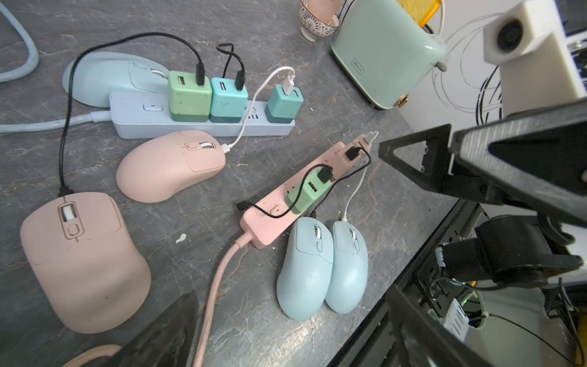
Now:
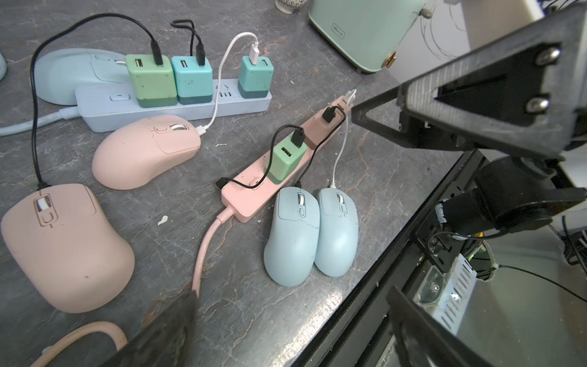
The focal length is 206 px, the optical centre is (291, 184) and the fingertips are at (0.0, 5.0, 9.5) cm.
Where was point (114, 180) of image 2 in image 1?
[138, 192]
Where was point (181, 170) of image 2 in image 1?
[202, 187]
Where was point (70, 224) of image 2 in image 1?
[95, 239]
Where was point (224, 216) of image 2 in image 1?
[243, 241]
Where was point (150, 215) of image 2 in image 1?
[169, 231]
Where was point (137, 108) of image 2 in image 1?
[168, 121]
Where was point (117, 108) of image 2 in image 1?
[149, 118]
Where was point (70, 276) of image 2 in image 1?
[87, 294]
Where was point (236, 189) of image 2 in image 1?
[258, 216]
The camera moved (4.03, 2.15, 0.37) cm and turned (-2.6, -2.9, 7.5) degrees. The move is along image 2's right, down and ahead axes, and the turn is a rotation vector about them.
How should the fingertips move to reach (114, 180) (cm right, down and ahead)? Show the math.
Match in image 1: (138, 192)
Lens distortion: small
Corrected for the turn = (138, 192) rotated by (2.6, 2.9, -7.5) degrees = (156, 201)
Shift in x = 156 - 114 = 42 px
Pixels from centre = 156 - 291 = -135 px
Depth = (focal length * move right - pixels from centre * move ahead) / shift = (206 * 4.03 - (-135) * 0.37) / 42 = (830.18 - (-49.95)) / 42 = 880.13 / 42 = 21.0 cm
Right of the camera = (x - centre x) * depth / focal length = (114 - 291) * 21.0 / 206 = -18.0 cm
Down from the camera = (y - centre y) * depth / focal length = (180 - 184) * 21.0 / 206 = -0.4 cm
Offset = (right, down, depth) - fingertips = (-18.0, -0.4, 21.0) - (0.0, 5.0, 9.5) = (-18.0, -5.4, 11.5) cm
Is that point where the fingertips would close? no
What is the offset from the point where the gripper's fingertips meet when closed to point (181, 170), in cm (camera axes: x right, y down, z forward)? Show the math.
Match in image 1: (202, 187)
Lens distortion: small
Corrected for the turn = (202, 187) rotated by (2.6, 2.9, -7.5) degrees = (215, 188)
Shift in x = 215 - 181 = 34 px
Pixels from centre = 215 - 291 = -76 px
Depth = (focal length * move right - pixels from centre * move ahead) / shift = (206 * 4.03 - (-76) * 0.37) / 34 = (830.18 - (-28.12)) / 34 = 858.3 / 34 = 25.2 cm
Right of the camera = (x - centre x) * depth / focal length = (181 - 291) * 25.2 / 206 = -13.5 cm
Down from the camera = (y - centre y) * depth / focal length = (170 - 184) * 25.2 / 206 = -1.7 cm
Offset = (right, down, depth) - fingertips = (-13.5, -1.7, 25.2) - (0.0, 5.0, 9.5) = (-13.5, -6.7, 15.7) cm
Is that point where the fingertips would close? no
